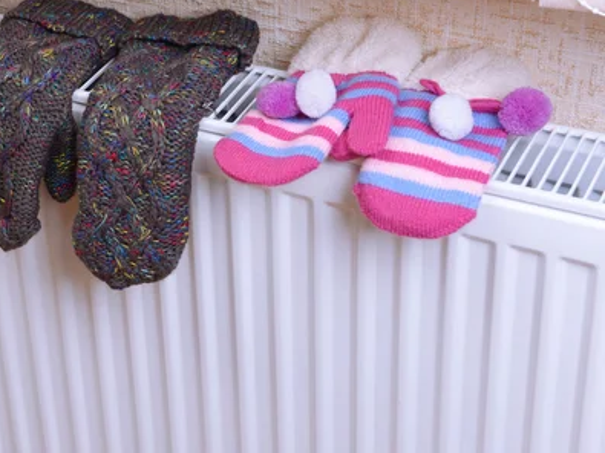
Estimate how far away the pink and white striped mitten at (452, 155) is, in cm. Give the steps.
Edges: (511, 59), (380, 229)
True span ≈ 15.7 cm
Span in pixels = √((511 - 380)² + (229 - 59)²) = 215 px
Focal length ≈ 1300 px
Distance = focal length · true span / span in pixels = 1300 · 15.7 / 215 = 94.9 cm
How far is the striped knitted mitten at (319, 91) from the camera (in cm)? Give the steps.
Edges: (405, 26), (261, 185)
True span ≈ 16.4 cm
Span in pixels = √((405 - 261)² + (185 - 26)²) = 215 px
Distance = focal length · true span / span in pixels = 1300 · 16.4 / 215 = 99.2 cm
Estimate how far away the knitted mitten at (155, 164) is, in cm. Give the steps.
Edges: (211, 12), (112, 288)
True span ≈ 23.0 cm
Span in pixels = √((211 - 112)² + (288 - 12)²) = 293 px
Distance = focal length · true span / span in pixels = 1300 · 23.0 / 293 = 102.0 cm
